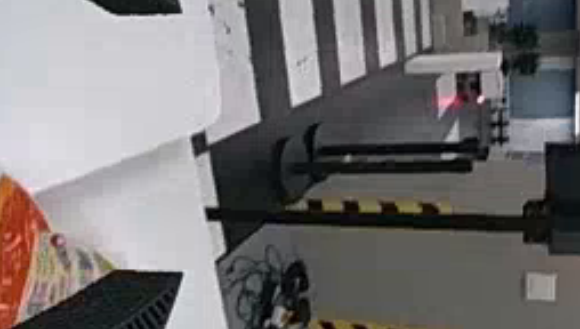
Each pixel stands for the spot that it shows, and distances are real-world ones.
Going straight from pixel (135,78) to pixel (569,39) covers 14.5 m.
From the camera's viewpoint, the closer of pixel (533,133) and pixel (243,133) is pixel (243,133).
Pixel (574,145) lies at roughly 1.3 m from the camera.
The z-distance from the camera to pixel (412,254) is 2.3 m.
